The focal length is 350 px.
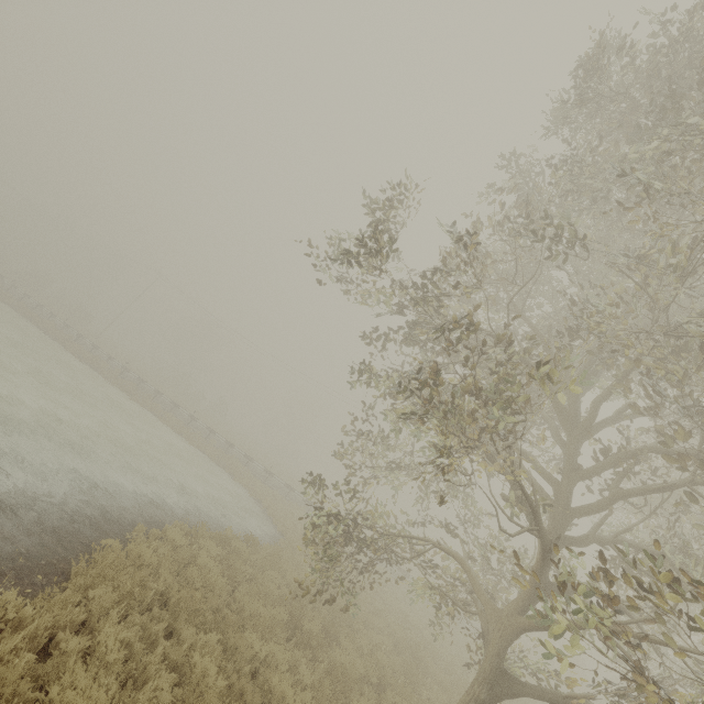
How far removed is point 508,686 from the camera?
6648 mm

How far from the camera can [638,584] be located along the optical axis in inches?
161

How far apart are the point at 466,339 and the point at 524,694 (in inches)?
267

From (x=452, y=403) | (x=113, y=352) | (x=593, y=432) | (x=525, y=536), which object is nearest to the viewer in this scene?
(x=452, y=403)

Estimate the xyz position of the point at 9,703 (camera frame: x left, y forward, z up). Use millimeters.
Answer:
(3481, 3576, -3571)

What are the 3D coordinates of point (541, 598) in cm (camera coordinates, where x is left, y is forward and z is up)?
(-260, 482, -338)

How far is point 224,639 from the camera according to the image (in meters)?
6.58

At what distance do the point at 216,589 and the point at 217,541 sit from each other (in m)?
2.87

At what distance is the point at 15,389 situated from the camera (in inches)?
540

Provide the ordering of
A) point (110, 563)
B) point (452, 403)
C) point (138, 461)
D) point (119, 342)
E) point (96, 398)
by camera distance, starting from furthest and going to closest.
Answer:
1. point (119, 342)
2. point (96, 398)
3. point (138, 461)
4. point (110, 563)
5. point (452, 403)

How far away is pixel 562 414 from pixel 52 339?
114 feet

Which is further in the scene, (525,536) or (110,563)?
(525,536)

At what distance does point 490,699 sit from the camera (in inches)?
260

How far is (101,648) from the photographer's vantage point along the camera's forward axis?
15.1 ft

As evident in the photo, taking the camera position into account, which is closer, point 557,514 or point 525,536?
point 557,514

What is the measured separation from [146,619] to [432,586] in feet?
20.5

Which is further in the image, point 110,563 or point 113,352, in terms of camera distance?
point 113,352

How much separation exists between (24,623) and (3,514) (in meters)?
3.08

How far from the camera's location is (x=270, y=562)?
1114 centimetres

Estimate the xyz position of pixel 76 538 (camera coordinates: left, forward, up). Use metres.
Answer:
(5.70, 7.28, -3.86)

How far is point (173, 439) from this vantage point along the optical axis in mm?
23484

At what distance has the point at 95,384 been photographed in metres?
24.6
